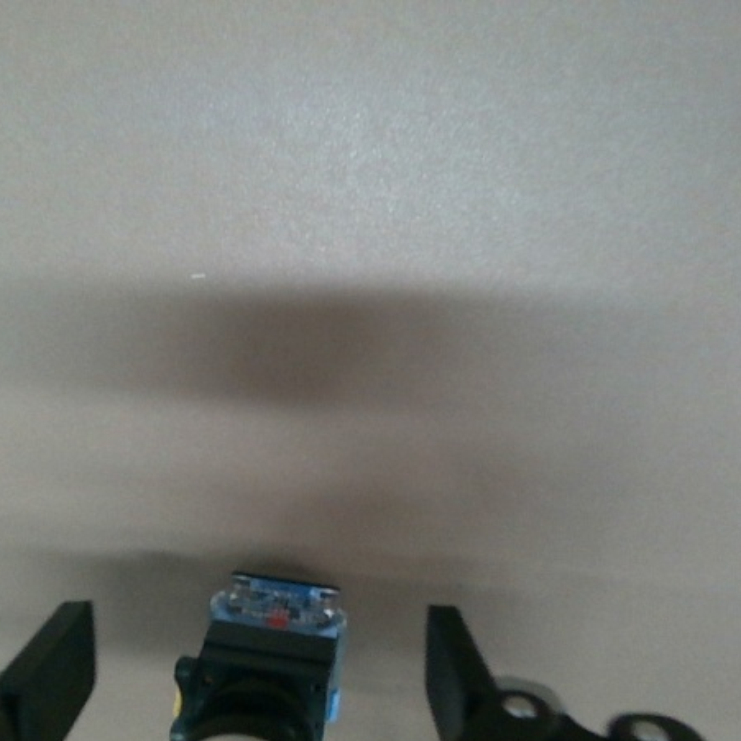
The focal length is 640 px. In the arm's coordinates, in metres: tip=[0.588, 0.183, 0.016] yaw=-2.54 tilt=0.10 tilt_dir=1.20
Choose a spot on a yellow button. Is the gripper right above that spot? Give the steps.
Yellow button: pixel (265, 690)
Going straight down, the gripper lands at: (266, 628)
Error right in the picture: about 0.003 m
Error up in the picture: about -0.002 m
Picture right, in the arm's axes = (cos(yaw), sin(yaw)) = (cos(-2.54), sin(-2.54)) = (-0.824, -0.566)
Picture up, in the arm's axes = (-sin(yaw), cos(yaw)) = (0.566, -0.824)
Move = error right * picture right + error up * picture up = 0.003 * (-0.824, -0.566) + (-0.002) * (0.566, -0.824) = (-0.004, 0.000) m
Goal = tip + move = (0.588, 0.183) + (-0.004, 0.000) = (0.584, 0.183) m
Length of the move = sqrt((-0.004)^2 + 0.000^2) = 0.004 m
Lined up (within 0.02 m)? 0.004 < 0.02, so yes
